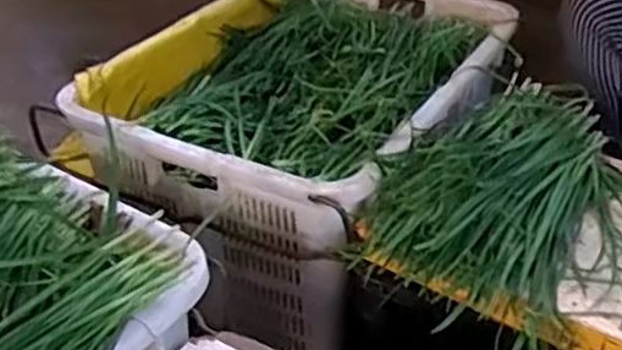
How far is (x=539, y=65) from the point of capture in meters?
2.299

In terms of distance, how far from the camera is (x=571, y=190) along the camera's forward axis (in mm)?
886

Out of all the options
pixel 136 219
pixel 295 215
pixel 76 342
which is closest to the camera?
pixel 76 342

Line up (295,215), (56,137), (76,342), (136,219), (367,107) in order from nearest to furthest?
(76,342) < (136,219) < (295,215) < (367,107) < (56,137)

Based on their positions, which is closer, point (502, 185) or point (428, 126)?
point (502, 185)

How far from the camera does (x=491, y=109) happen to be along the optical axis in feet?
3.267

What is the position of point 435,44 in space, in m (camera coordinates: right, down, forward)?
(0.199, -0.208, 1.221)

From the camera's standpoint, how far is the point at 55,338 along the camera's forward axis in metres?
0.648

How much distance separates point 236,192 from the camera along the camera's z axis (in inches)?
36.92

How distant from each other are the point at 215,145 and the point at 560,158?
43.0 cm

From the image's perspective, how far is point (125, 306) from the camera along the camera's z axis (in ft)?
2.198

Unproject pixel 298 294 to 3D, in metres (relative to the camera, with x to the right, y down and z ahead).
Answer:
(-0.015, 0.153, 0.995)

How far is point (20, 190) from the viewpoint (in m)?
0.816

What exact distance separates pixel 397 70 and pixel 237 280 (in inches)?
15.69

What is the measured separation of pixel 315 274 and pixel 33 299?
357 mm

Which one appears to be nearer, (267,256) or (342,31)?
(267,256)

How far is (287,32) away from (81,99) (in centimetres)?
40.1

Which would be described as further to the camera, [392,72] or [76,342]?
[392,72]

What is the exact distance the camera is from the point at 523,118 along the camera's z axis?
37.66 inches

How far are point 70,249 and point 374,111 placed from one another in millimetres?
479

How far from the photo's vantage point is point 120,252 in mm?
746

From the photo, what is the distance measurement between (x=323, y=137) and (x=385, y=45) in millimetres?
277

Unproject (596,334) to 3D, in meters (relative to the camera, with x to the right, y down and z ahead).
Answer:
(0.284, 0.159, 0.753)
